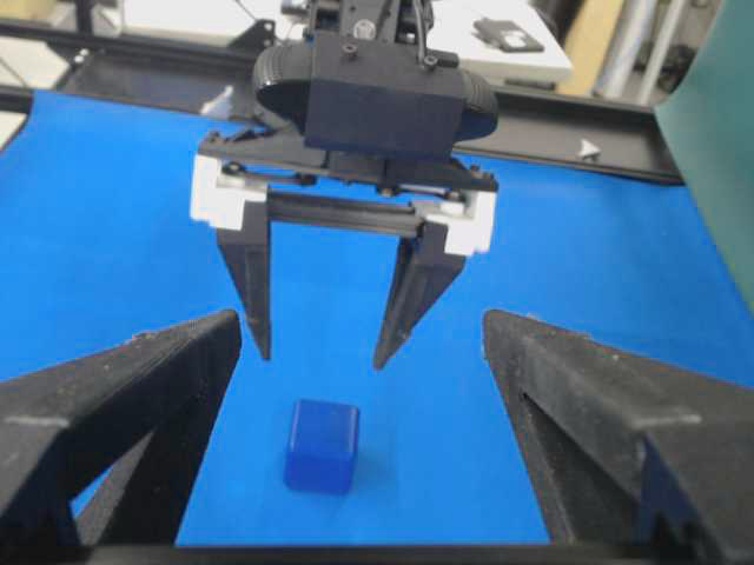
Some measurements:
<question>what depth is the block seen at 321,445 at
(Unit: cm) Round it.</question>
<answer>43 cm</answer>
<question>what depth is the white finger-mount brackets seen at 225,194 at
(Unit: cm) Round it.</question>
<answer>31 cm</answer>
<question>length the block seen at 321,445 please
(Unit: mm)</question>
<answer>54 mm</answer>
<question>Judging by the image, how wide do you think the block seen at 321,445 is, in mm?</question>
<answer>39 mm</answer>
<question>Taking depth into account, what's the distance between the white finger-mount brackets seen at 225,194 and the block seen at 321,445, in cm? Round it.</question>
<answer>18 cm</answer>
